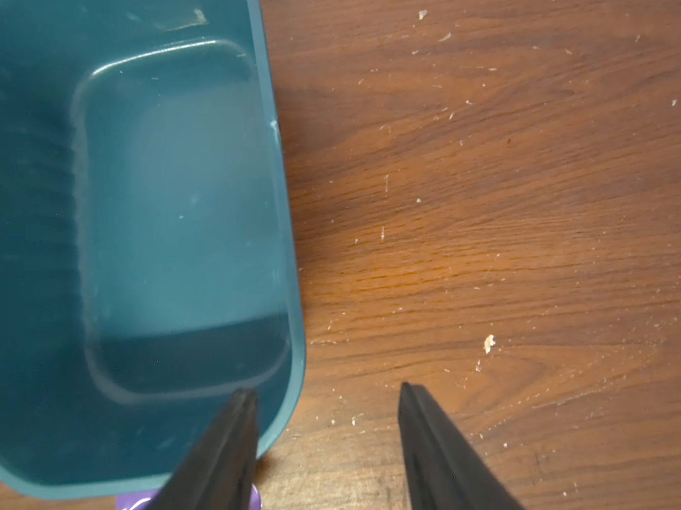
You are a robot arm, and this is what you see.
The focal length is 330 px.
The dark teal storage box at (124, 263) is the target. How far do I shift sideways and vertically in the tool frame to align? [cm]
left by 12.7; down by 3.1
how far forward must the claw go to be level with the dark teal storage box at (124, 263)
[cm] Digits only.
11.7
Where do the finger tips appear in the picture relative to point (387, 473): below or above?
above
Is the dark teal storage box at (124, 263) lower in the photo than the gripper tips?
no
